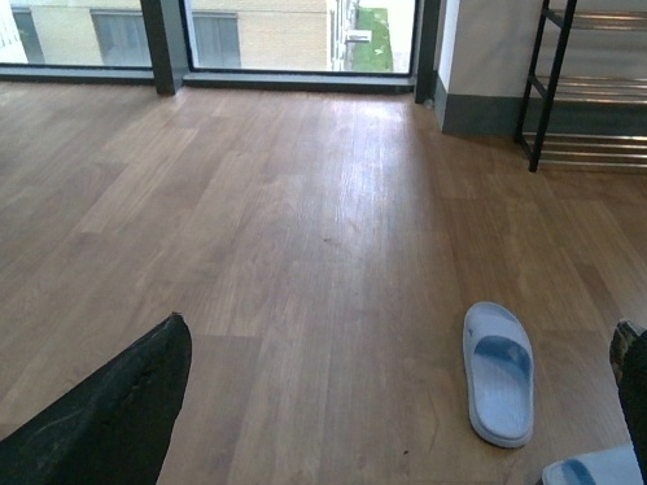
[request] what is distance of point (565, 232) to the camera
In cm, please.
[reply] 100.0
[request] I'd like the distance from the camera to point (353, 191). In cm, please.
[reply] 116.1
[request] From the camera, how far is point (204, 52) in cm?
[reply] 181.5
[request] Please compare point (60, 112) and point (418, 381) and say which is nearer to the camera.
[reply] point (418, 381)
